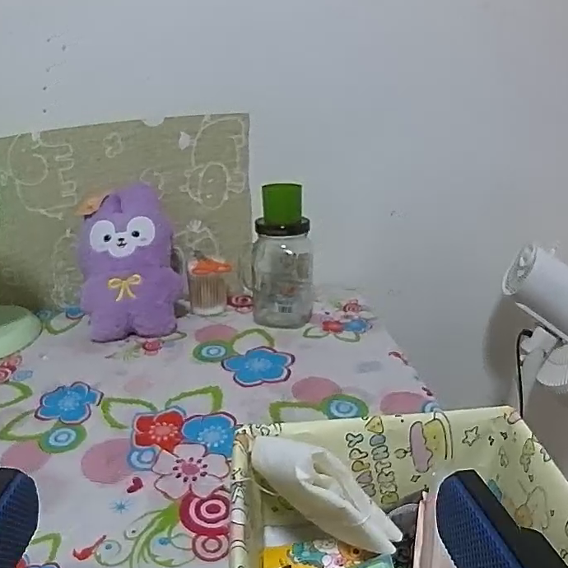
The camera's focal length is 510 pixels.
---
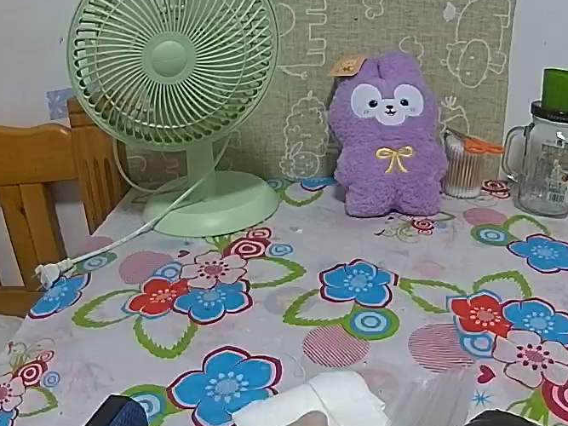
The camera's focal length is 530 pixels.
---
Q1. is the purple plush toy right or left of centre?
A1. right

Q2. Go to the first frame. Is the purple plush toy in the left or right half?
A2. left

